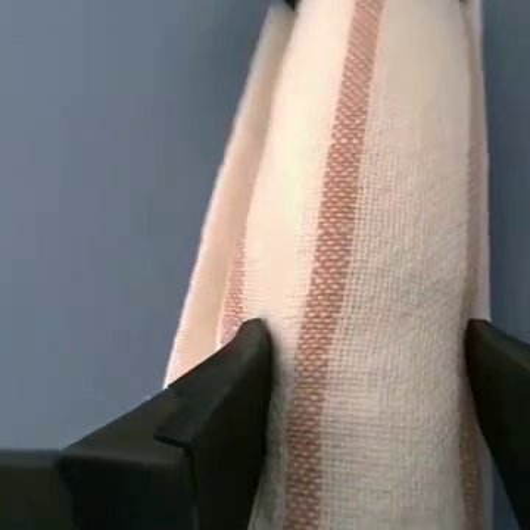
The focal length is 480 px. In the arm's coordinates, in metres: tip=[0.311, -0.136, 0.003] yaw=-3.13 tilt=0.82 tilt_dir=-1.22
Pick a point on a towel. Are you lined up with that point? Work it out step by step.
Towel: pixel (361, 221)
Going straight down, the gripper lands at: (366, 354)
Error right in the picture ≈ 0.005 m
Error up in the picture ≈ 0.024 m
Picture right, in the arm's axes = (cos(yaw), sin(yaw)) = (cos(-3.13), sin(-3.13)) = (-1.000, -0.012)
Picture up, in the arm's axes = (-sin(yaw), cos(yaw)) = (0.012, -1.000)
Move = error right * picture right + error up * picture up = 0.005 * (-1.000, -0.012) + 0.024 * (0.012, -1.000) = (-0.005, -0.024) m
Target = tip + move = (0.311, -0.136) + (-0.005, -0.024) = (0.306, -0.160) m
Distance to move = sqrt((-0.005)^2 + (-0.024)^2) = 0.025 m
Lined up (within 0.02 m)? 0.025 >= 0.02, so no
